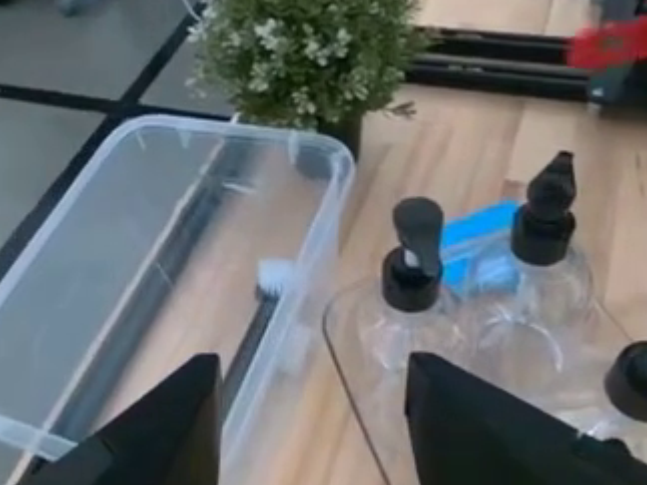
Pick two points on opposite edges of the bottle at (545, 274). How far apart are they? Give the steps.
Actual size: about 6.4 cm
Edges: (484, 246), (591, 295)
Size in pixels = sqrt((591 - 484)^2 + (295 - 246)^2) = 118 px
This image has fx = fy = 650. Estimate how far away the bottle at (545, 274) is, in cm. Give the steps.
Depth = focal length * actual size / size in pixels = 650 * 6.4 / 118 = 35.3 cm
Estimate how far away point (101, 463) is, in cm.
6.8
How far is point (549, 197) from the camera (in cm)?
31.6
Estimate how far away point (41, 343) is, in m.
0.462
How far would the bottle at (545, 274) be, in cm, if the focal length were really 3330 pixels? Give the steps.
Depth = focal length * actual size / size in pixels = 3330 * 6.4 / 118 = 180.6 cm
